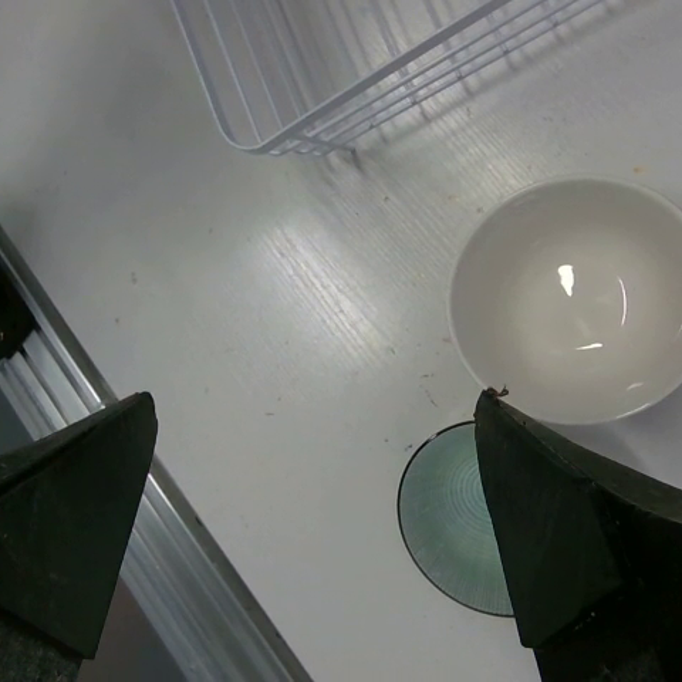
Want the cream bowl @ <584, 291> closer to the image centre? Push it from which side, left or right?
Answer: right
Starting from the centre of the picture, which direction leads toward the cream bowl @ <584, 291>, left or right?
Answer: right
